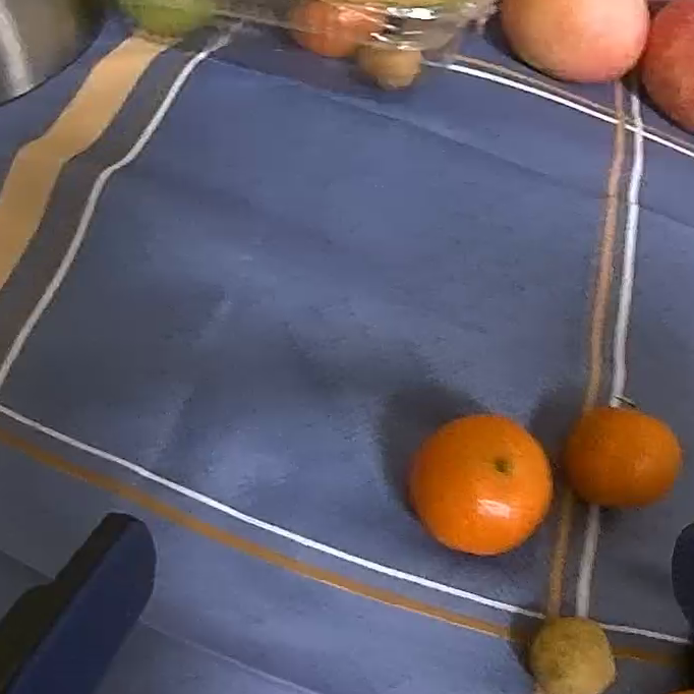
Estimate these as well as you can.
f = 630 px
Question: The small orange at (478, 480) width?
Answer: The span of the small orange at (478, 480) from edge to edge is 3.9 cm.

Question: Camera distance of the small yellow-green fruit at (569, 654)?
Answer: Seen from the camera, the small yellow-green fruit at (569, 654) lies at a depth of 15.3 cm.

